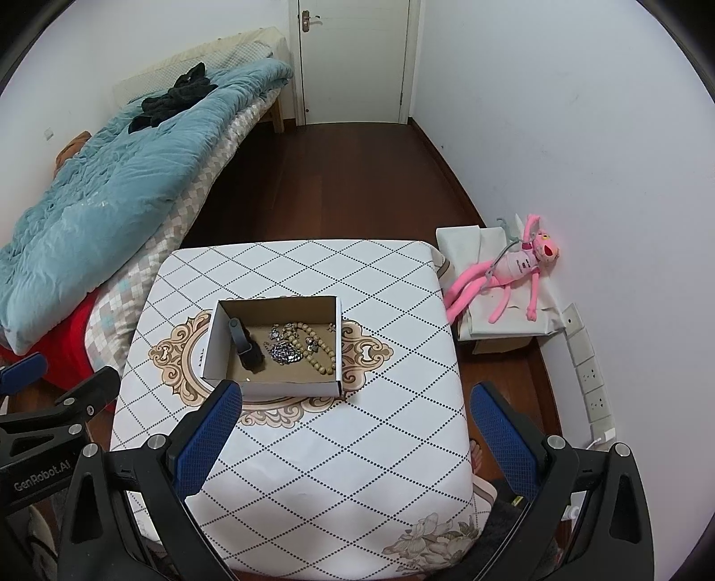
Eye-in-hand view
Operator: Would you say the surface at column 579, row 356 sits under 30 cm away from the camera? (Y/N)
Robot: N.
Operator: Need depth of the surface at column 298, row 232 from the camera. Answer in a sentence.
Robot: Judging by eye, the surface at column 298, row 232 is 117.2 cm from the camera.
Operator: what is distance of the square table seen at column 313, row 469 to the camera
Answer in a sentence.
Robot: The depth of the square table seen at column 313, row 469 is 30.4 cm.
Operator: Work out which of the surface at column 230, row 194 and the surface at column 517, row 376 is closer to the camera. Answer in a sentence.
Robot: Of the surface at column 230, row 194 and the surface at column 517, row 376, the one in front from the camera's view is the surface at column 517, row 376.
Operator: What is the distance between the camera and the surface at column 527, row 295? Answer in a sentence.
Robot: The photo places the surface at column 527, row 295 at a depth of 75.0 cm.
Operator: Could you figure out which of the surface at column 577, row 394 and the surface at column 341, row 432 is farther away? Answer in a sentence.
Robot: Measured from the camera, the farther of the surface at column 577, row 394 and the surface at column 341, row 432 is the surface at column 577, row 394.
